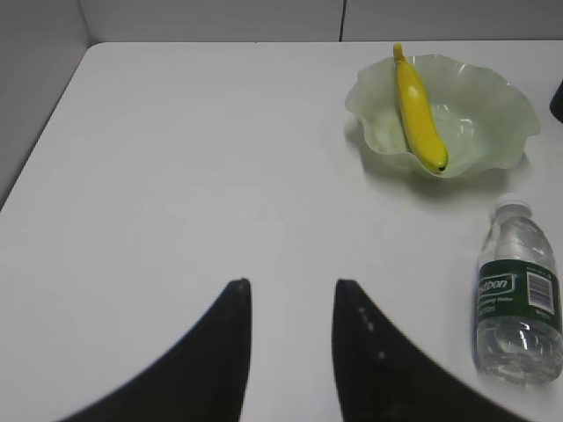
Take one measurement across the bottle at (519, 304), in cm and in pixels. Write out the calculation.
True span ≈ 16.3 cm
Endpoints: (519, 200), (519, 383)
Apparent span = 383 - 200 = 183 px
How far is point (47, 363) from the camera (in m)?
0.344
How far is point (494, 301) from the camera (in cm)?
33.7
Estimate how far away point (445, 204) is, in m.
0.459
